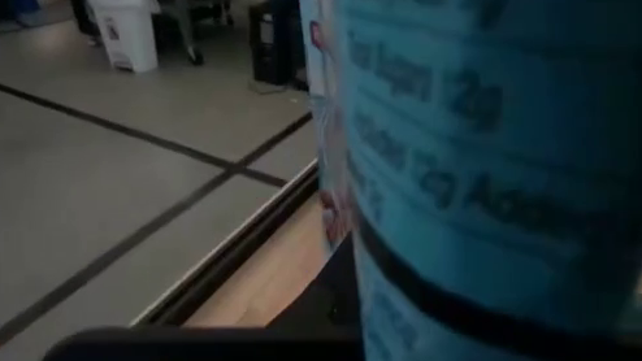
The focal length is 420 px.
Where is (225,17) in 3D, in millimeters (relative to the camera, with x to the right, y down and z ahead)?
(-1021, -1751, 4546)

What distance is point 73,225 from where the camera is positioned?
1887mm

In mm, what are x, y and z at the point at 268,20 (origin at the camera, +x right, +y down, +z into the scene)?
(-387, -1189, 3129)

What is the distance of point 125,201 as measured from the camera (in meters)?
2.027

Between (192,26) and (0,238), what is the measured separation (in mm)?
2421

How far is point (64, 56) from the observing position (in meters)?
3.897

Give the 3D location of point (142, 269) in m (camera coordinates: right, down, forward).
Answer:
(-0.691, 0.345, 1.661)

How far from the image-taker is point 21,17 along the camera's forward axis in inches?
186.49

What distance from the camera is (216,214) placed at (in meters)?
1.950

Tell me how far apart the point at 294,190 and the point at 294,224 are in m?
0.047

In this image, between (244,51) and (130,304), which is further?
(244,51)

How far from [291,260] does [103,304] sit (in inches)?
53.29

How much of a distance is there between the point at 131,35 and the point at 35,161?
1.503 metres

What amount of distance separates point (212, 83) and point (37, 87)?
4.289 feet

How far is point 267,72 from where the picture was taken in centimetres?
334.8

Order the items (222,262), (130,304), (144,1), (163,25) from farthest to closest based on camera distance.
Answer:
1. (163,25)
2. (144,1)
3. (130,304)
4. (222,262)

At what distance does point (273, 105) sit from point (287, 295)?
2.677 meters

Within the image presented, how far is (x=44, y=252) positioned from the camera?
174.3 centimetres

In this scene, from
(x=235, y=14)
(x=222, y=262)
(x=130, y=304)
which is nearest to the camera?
(x=222, y=262)

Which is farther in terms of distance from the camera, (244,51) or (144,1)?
(244,51)

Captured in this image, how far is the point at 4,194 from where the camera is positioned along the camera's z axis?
209.2cm

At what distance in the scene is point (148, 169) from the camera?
227.7cm

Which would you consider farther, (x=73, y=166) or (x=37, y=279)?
(x=73, y=166)
